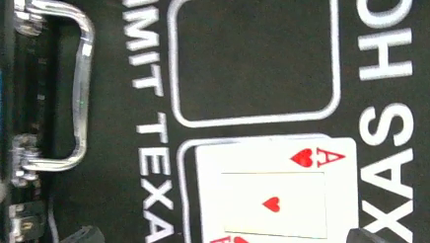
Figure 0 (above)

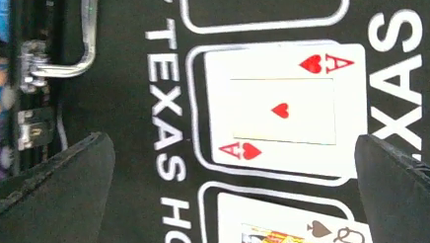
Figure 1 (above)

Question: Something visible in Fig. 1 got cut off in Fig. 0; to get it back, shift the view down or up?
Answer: down

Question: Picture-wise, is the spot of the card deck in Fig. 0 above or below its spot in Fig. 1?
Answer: below

